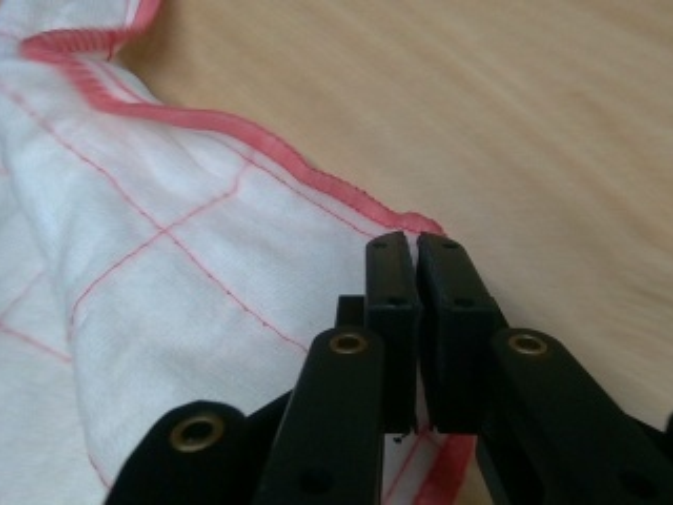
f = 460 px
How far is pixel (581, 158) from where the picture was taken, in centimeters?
Looks like 13.8 cm.
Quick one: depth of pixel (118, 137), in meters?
It's roughly 0.145 m from the lens.
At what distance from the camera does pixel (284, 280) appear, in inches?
Somewhere near 4.4 in.
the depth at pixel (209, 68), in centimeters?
17.4 cm or so.
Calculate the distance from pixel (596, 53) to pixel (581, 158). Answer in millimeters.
Close to 47 mm.
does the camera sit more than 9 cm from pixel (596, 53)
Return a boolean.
true
